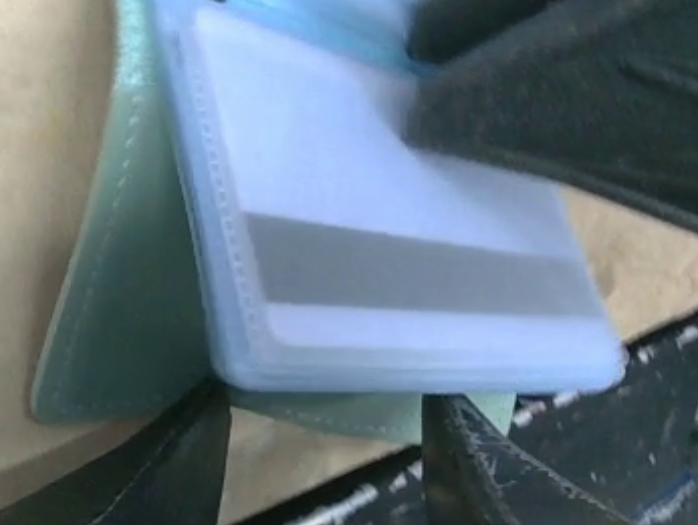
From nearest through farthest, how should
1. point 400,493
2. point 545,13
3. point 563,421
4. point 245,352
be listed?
point 245,352 → point 545,13 → point 400,493 → point 563,421

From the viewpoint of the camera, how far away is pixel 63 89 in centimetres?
12.1

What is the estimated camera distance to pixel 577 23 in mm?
119

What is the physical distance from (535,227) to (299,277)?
6.2cm

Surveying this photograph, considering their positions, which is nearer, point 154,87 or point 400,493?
point 154,87

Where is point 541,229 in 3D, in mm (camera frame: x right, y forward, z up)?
(39, 157, 7)

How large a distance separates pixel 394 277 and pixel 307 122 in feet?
0.095

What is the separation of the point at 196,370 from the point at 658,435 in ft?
0.626

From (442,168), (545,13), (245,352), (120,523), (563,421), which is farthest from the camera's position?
(563,421)

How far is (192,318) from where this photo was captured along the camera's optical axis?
0.457ft

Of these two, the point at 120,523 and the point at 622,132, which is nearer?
the point at 120,523

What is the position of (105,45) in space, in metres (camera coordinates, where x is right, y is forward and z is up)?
(-0.038, 0.124, 0.034)

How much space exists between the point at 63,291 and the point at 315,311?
43mm

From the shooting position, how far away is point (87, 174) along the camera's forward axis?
0.127m

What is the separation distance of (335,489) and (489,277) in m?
0.069

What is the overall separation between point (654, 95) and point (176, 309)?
0.087 m

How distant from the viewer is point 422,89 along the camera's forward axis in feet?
0.436

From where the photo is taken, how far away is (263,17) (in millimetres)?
133

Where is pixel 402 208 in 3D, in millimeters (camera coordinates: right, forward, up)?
(9, 133, 9)

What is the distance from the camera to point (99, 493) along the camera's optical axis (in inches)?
3.47

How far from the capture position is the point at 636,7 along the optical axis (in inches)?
4.51

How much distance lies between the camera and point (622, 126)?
0.424ft

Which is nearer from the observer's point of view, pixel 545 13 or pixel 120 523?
pixel 120 523
